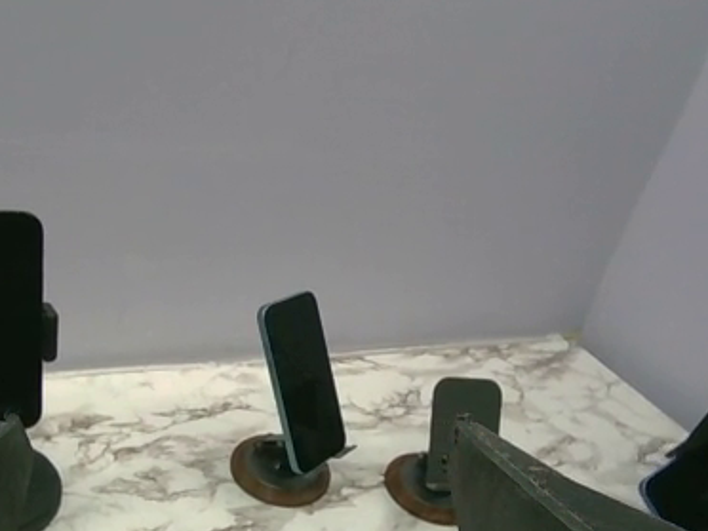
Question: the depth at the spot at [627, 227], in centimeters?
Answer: 105.2

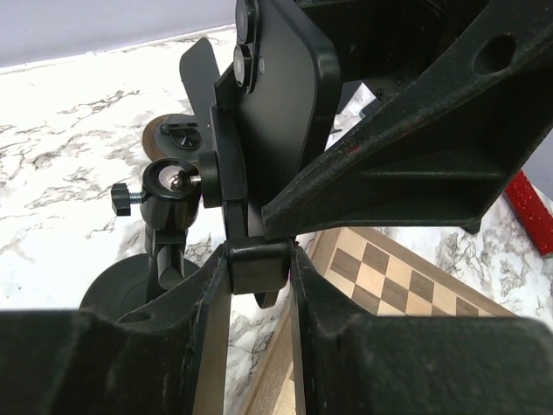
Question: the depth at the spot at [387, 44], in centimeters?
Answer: 15.3

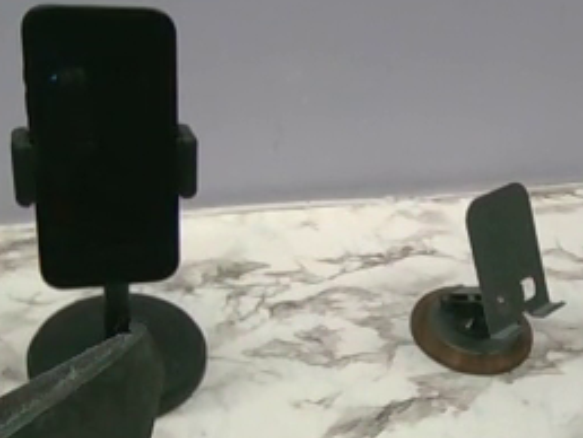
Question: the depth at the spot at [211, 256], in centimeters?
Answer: 71.3

